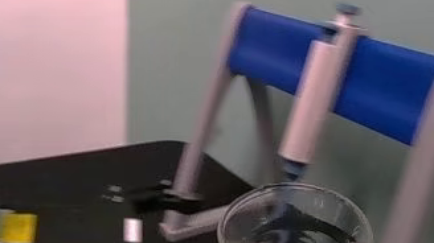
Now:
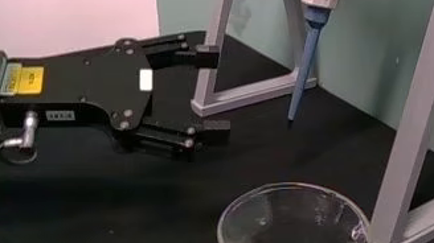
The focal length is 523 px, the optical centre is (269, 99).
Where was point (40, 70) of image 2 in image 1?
[31, 219]
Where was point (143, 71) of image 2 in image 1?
[129, 221]
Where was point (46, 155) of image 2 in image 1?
out of view
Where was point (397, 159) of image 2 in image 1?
out of view
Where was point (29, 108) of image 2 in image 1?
out of view
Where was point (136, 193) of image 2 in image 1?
out of view
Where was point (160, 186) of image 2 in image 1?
out of view
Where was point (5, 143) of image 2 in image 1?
out of view
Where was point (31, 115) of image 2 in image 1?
out of view
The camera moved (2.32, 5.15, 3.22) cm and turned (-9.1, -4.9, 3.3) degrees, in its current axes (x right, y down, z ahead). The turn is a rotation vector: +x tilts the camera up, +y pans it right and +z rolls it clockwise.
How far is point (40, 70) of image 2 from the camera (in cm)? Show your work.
Match in image 1: (31, 219)
Lens distortion: small
With the camera's turn undone = (31, 219) rotated by (9.1, 4.9, -3.3) degrees = (93, 143)
Disparity in y = 143 - 70 = 73 px
Pixels from centre = 143 - 99 = 44 px
Depth = (focal length * move down - pixels from centre * move ahead) / disparity = (523 * 5.15 - 44 * 3.22) / 73 = (2693.45 - 141.68) / 73 = 2551.77 / 73 = 35.0 cm
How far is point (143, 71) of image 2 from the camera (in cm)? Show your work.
Match in image 1: (129, 221)
Lens distortion: small
With the camera's turn undone = (129, 221) rotated by (9.1, 4.9, -3.3) degrees = (183, 141)
Disparity in y = 141 - 71 = 70 px
Pixels from centre = 141 - 99 = 42 px
Depth = (focal length * move down - pixels from centre * move ahead) / disparity = (523 * 5.15 - 42 * 3.22) / 70 = (2693.45 - 135.24) / 70 = 2558.21 / 70 = 36.5 cm
